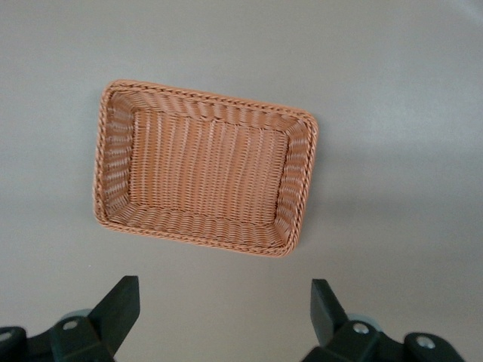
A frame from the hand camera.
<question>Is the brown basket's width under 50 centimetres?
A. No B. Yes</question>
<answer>B.</answer>
